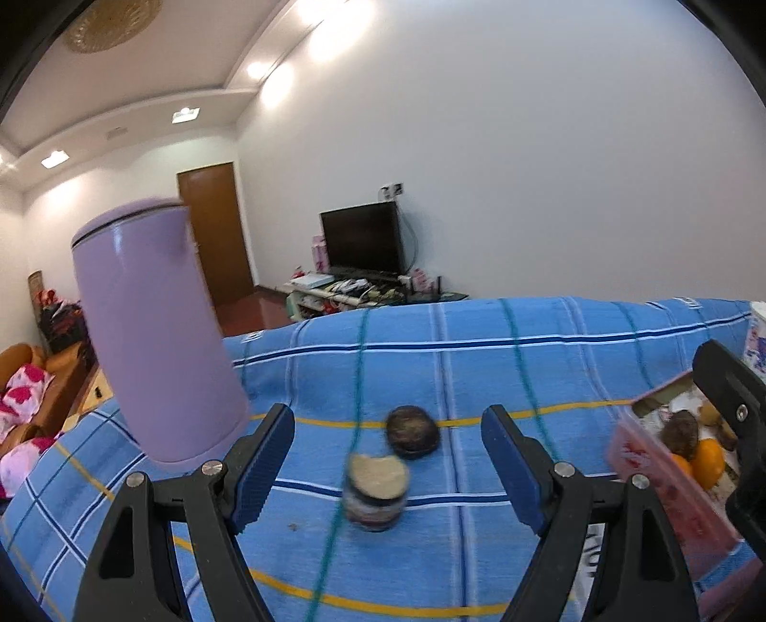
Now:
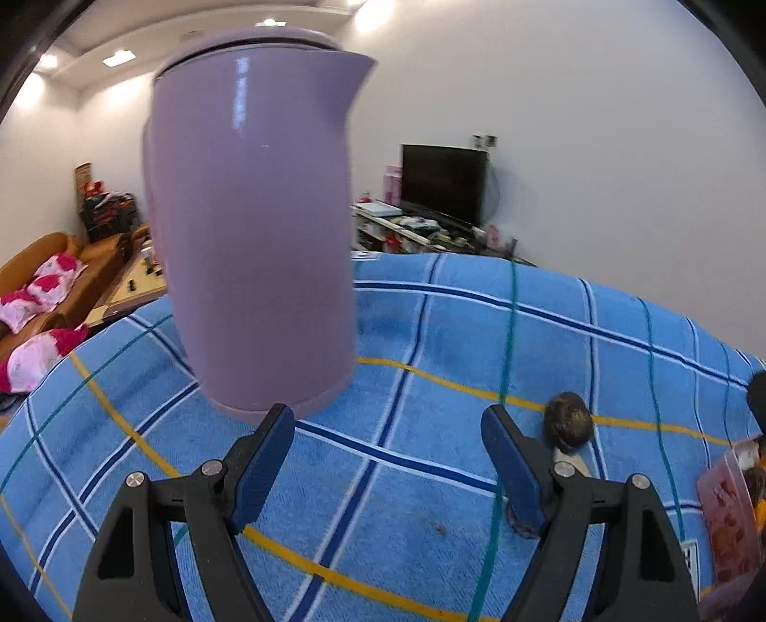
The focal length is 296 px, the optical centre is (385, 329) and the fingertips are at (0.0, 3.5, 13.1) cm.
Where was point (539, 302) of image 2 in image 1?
[385, 337]
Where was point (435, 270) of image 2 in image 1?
[299, 334]
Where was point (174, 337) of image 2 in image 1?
[125, 422]
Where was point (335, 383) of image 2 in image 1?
[228, 434]
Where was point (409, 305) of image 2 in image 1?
[282, 368]
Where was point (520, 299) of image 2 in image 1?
[367, 340]
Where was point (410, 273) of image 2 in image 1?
[282, 342]
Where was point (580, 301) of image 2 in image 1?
[426, 324]
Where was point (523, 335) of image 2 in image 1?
[374, 368]
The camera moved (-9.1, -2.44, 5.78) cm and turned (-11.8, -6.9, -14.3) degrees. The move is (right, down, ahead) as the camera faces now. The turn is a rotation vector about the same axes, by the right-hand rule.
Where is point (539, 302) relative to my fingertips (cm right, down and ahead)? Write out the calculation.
Match in image 1: (385, 337)
Lens distortion: too large to triangulate
Depth by eye ≈ 22.7 cm
Right of the camera ≈ 13.1 cm
Down from the camera ≈ -2.3 cm
Offset = (right, down, depth) - fingertips = (13.1, -2.3, 22.7) - (0.0, 3.5, 13.1) = (13.1, -5.8, 9.6) cm
Is that point where the fingertips would close? no
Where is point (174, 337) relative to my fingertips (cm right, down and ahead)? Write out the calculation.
Match in image 1: (125, 422)
Lens distortion: too large to triangulate
Depth by eye ≈ 20.4 cm
Right of the camera ≈ -17.9 cm
Down from the camera ≈ 0.6 cm
Offset = (right, down, depth) - fingertips = (-17.9, 0.6, 20.4) - (0.0, 3.5, 13.1) = (-17.9, -2.9, 7.3) cm
Is that point where the fingertips would close? no
